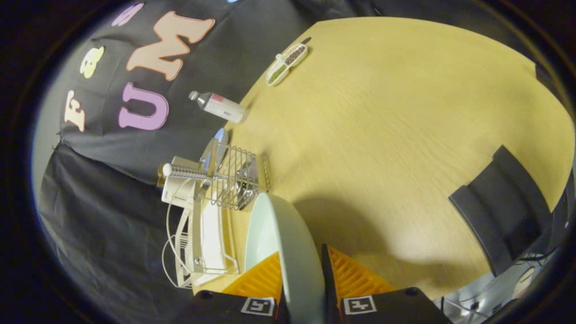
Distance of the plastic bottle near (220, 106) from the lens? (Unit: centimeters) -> I'd estimate 50.6 centimeters.
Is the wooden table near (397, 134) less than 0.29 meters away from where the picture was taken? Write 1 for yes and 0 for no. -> 1
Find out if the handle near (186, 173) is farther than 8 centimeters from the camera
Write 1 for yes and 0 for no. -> 1
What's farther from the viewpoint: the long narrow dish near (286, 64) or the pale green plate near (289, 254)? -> The long narrow dish, I'd say.
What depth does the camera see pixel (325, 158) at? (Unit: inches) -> The depth is 8.6 inches.
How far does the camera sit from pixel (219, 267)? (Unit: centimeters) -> Roughly 33.5 centimeters.
